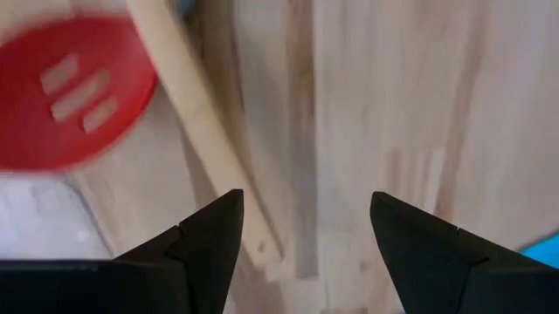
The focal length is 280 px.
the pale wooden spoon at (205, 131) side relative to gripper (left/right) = left
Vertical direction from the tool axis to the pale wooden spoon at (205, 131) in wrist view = up
